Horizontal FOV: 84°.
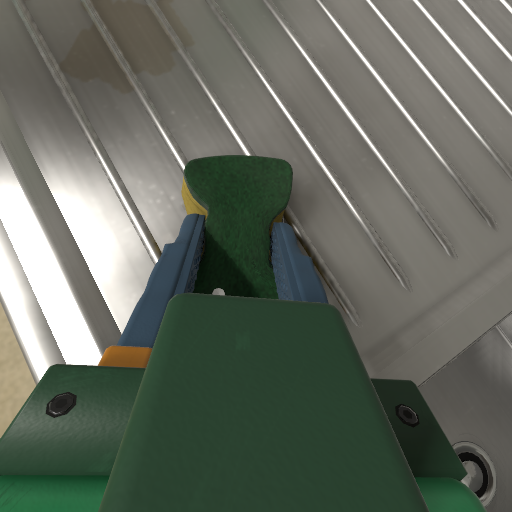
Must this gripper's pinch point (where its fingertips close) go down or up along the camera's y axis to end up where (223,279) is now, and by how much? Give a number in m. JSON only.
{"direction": "down", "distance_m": 0.027}

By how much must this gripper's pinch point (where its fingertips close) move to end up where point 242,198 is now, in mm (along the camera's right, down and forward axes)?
(3, -18, -9)

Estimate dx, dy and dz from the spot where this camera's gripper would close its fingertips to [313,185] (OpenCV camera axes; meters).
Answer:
(0.052, -0.036, 0.038)

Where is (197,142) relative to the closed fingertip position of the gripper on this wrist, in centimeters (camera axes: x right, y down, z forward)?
(-3.1, -6.6, 3.6)

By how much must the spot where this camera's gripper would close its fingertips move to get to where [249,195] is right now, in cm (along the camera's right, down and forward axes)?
(0.7, -1.9, -0.8)

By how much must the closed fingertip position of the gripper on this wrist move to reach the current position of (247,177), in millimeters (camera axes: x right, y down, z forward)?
(5, -30, -6)

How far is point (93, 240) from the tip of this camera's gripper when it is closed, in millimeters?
92

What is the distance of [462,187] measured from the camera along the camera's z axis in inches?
8.62

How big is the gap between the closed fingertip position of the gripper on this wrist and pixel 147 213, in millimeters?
65

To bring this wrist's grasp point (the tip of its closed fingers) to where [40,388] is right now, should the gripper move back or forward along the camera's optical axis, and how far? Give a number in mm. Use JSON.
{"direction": "back", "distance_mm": 114}

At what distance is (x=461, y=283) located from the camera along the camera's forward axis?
0.20m

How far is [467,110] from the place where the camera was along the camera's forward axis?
9.49 inches

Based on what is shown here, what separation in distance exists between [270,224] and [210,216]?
3.5cm

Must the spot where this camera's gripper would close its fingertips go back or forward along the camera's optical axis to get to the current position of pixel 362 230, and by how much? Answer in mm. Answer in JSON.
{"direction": "forward", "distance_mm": 34}

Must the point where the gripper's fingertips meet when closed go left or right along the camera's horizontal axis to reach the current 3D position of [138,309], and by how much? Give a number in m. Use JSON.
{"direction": "left", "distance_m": 0.027}

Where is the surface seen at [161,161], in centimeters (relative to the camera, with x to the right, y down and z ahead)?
(-6.5, -6.5, 19.6)

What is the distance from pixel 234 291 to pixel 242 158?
0.251 ft

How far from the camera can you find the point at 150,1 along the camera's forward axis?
8.92 inches

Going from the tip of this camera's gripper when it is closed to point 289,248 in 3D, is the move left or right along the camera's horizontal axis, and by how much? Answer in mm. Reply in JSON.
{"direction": "right", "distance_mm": 26}

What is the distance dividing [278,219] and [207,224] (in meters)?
0.05
